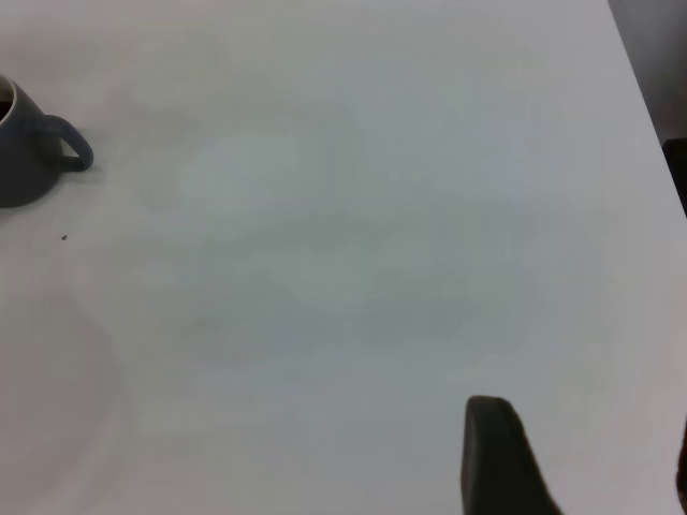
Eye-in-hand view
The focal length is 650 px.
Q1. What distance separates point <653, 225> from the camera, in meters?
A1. Roughly 0.561m.

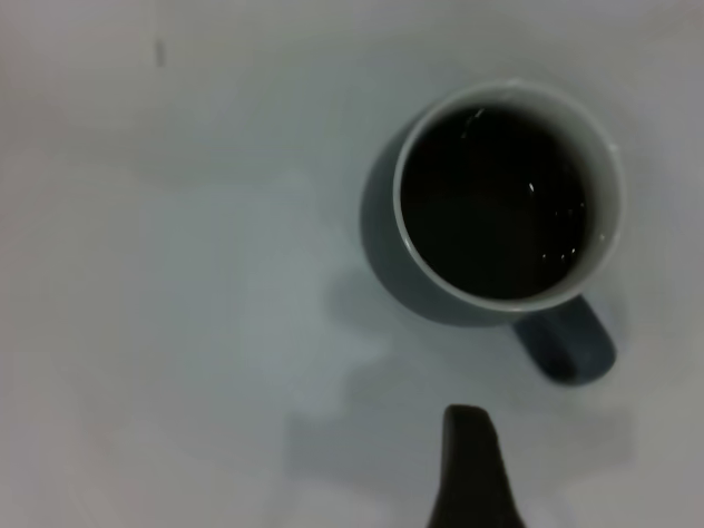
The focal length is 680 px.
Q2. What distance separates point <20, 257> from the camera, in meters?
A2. Roughly 0.314m.

